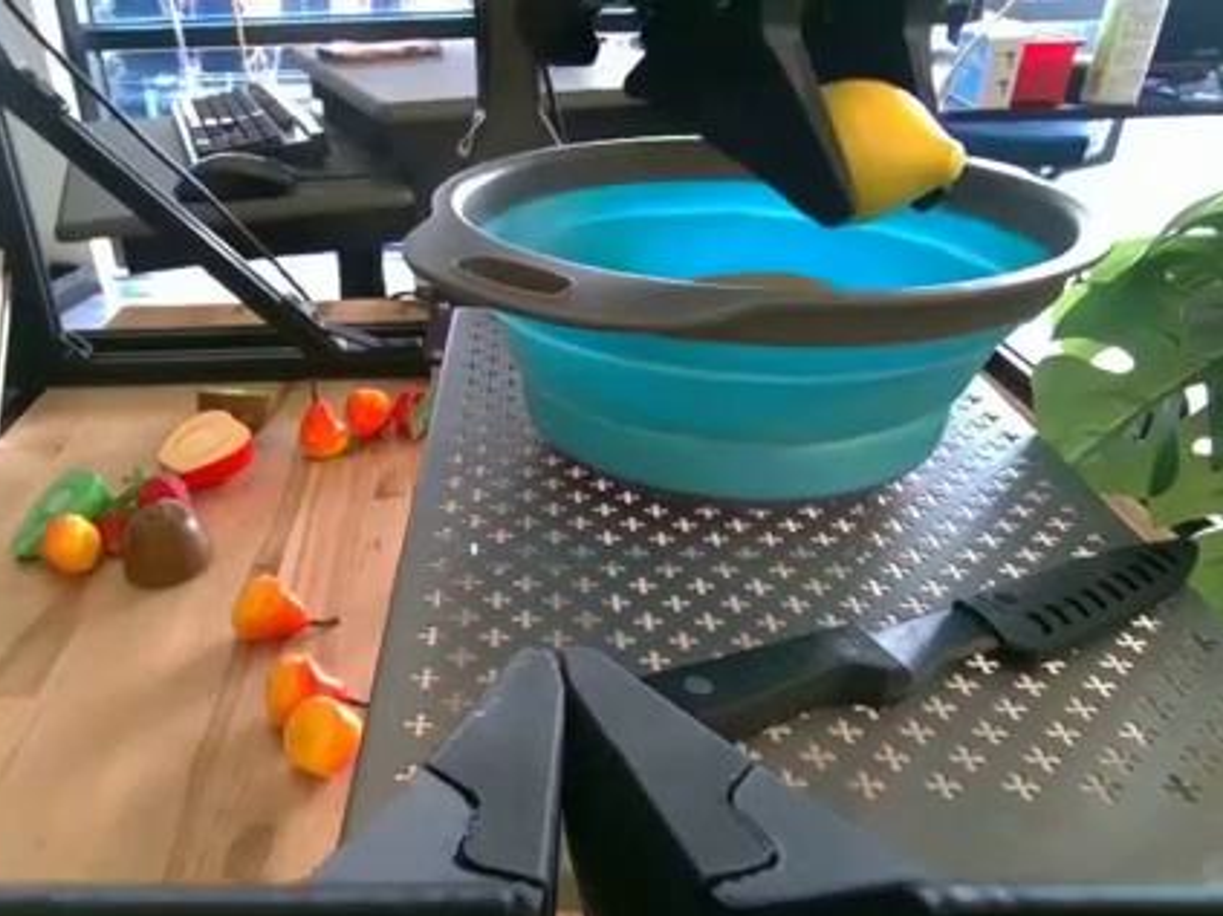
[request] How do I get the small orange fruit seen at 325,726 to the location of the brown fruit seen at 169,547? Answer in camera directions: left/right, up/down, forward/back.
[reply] 10.2 centimeters to the left, then 6.8 centimeters up, then 12.0 centimeters forward
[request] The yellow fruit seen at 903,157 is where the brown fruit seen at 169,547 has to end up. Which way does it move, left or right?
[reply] Right
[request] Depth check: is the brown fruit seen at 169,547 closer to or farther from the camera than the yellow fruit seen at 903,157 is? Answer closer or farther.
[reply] Farther
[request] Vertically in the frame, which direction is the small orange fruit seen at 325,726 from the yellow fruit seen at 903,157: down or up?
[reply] Down
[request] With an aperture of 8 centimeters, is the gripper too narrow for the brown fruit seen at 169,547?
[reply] No
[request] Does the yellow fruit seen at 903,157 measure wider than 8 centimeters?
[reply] No
